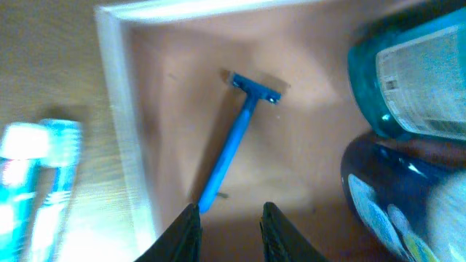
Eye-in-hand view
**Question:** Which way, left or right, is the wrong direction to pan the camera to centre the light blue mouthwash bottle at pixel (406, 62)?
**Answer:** left

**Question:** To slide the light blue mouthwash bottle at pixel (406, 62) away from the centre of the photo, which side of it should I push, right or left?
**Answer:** left

